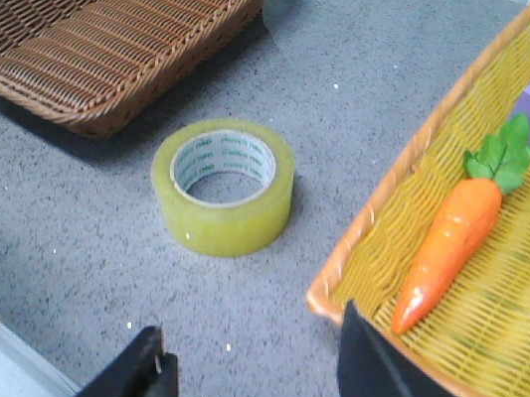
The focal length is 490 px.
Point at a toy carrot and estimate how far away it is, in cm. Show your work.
Pixel: (462, 223)
Edge pixels: (392, 325), (526, 117)
Apparent span = sqrt((526 - 392)**2 + (325 - 117)**2) = 247 px
Real span ~ 18.6 cm
Distance = focal length * real span / apparent span = 490 * 18.6 / 247 = 36.9 cm
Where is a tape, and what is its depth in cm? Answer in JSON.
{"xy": [215, 146], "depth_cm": 41.3}
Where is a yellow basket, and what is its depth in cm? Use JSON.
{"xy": [491, 344], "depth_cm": 33.0}
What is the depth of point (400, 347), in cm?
29.2
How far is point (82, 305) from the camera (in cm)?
36.2
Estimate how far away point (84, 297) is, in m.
0.366
